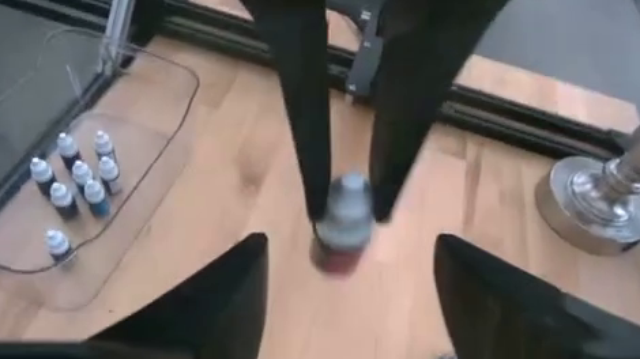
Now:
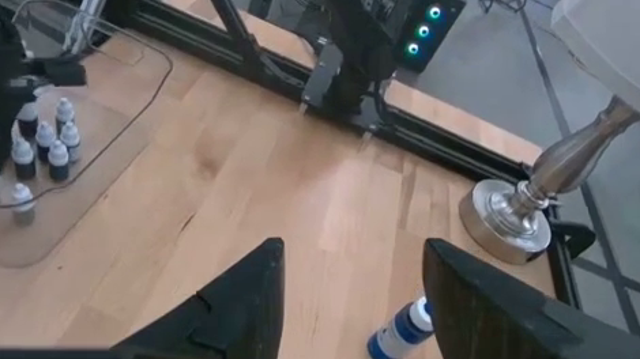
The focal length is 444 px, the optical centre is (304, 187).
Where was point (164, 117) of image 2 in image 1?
[201, 130]
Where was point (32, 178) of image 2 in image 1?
[75, 217]
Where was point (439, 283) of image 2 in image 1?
on the gripper
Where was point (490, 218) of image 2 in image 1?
[572, 205]
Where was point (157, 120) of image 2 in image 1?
[195, 134]
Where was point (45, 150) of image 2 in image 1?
[82, 189]
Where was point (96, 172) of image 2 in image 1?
[136, 202]
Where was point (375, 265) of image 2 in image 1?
hidden
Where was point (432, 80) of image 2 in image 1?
[499, 24]
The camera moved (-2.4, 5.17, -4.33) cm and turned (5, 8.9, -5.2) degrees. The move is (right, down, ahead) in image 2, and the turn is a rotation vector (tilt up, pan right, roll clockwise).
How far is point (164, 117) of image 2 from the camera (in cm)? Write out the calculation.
In image 1: (201, 130)
Lens distortion: small
With the camera's turn undone = (201, 130) rotated by (-5, -8.9, 5.2) degrees = (130, 155)
Disparity in y = 155 - 117 = 38 px
Pixels from centre = 155 - 187 = -32 px
Depth = (focal length × move down - pixels from centre × move ahead) / disparity = (444 × 5.17 - (-32) × (-4.33)) / 38 = (2295.48 - 138.56) / 38 = 2156.92 / 38 = 56.8 cm
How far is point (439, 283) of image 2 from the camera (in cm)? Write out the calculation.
In image 1: it moves with the camera, so can't triangulate
Depth by eye ≈ 9.2 cm
